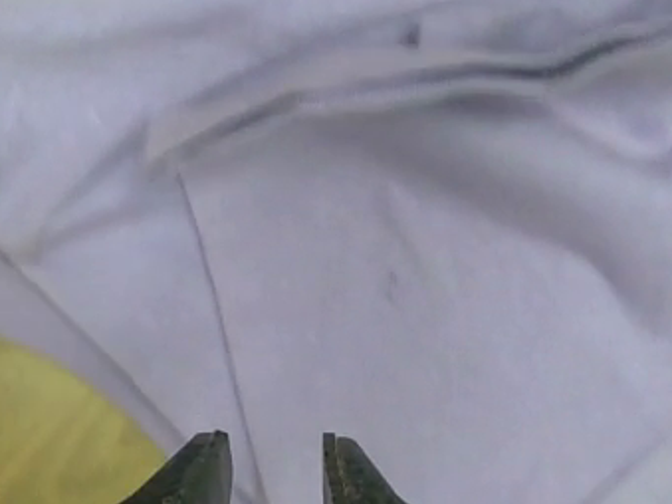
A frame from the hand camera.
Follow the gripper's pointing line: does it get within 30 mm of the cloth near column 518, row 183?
Nope.
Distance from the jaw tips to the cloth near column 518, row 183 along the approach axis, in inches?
3.7
